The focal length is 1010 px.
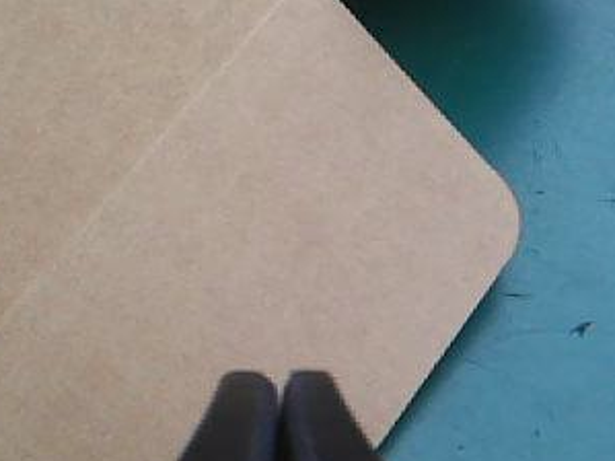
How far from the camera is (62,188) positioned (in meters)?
0.293

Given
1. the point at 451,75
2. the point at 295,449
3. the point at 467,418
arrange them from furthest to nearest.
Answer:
the point at 451,75, the point at 467,418, the point at 295,449

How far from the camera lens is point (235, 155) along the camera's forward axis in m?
0.299

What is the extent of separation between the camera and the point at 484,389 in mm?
265

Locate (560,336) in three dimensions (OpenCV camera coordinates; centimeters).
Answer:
(6.6, 2.8, 27.3)

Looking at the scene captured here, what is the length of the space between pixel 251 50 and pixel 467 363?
0.119 m

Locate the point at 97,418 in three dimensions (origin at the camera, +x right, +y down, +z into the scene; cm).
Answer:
(-5.3, 4.8, 25.9)

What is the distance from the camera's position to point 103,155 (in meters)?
0.299

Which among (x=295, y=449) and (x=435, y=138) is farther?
(x=435, y=138)

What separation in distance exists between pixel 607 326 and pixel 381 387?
0.207ft

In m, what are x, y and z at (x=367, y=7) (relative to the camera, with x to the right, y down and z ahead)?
(0.020, -0.074, 0.333)

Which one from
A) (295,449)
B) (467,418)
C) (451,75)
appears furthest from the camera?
(451,75)

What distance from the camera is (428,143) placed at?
0.983 ft

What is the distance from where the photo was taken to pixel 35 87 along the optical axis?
1.023 feet

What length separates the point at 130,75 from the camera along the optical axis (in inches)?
12.34

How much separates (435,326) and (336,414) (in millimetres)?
167

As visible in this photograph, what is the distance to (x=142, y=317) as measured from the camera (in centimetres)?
27.3

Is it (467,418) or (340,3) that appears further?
(340,3)

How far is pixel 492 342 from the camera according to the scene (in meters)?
0.272

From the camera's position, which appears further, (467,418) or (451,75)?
(451,75)

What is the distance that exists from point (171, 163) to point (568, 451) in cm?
13.4

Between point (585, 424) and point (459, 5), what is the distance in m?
0.143

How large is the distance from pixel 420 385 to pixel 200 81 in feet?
0.382
